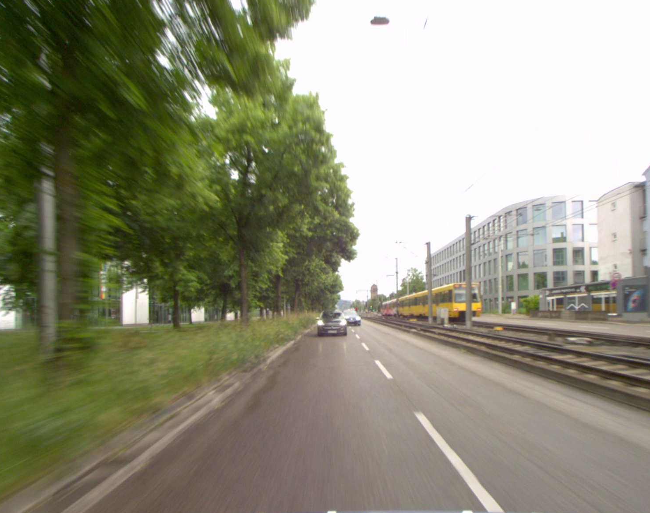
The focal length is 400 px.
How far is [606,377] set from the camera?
7356mm

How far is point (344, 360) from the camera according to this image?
12.3 meters

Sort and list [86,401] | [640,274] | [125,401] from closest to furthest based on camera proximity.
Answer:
1. [86,401]
2. [125,401]
3. [640,274]

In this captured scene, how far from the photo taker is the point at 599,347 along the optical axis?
13709 millimetres

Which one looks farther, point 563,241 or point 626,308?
point 563,241

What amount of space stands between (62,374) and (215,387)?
10.4ft

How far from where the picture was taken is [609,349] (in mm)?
13363

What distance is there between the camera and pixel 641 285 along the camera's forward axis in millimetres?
27578

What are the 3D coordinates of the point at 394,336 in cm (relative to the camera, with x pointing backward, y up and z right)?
(-2104, -433, 374)

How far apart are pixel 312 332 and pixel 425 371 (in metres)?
18.2

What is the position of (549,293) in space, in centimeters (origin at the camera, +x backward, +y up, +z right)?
(-4595, -437, 2613)

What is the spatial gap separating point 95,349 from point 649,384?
32.0 ft

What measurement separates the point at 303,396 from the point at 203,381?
188cm

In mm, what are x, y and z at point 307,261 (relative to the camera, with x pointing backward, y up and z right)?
(-29481, -474, -1222)

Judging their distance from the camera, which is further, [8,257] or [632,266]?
[632,266]

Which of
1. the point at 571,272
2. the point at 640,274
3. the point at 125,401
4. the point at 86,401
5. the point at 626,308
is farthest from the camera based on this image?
the point at 571,272

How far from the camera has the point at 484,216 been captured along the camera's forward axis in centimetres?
2541

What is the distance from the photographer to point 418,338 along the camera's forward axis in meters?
19.1

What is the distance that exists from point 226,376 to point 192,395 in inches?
83.2

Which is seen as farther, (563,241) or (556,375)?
(563,241)

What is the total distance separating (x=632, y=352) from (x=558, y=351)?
267 centimetres

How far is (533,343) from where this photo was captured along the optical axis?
51.4ft

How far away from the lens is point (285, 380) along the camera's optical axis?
9391mm
